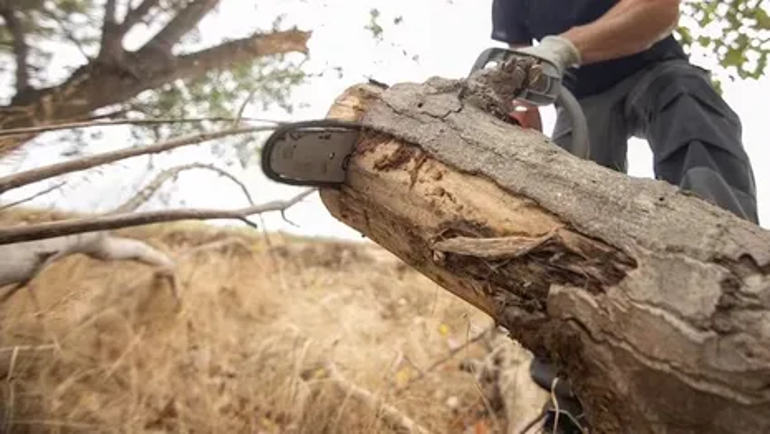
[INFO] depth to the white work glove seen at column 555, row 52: 7.0ft.
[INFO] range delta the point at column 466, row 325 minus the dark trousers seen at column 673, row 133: 3.3ft.
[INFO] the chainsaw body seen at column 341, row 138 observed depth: 6.2ft.
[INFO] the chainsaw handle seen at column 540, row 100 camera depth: 6.7ft.
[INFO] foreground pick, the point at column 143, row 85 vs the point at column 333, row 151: The point at column 333, row 151.
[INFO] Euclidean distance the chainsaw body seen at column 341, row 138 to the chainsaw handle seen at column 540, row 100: 1.5ft.
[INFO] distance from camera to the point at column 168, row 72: 8.8ft.
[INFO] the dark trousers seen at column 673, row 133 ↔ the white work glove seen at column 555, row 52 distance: 1.2ft.
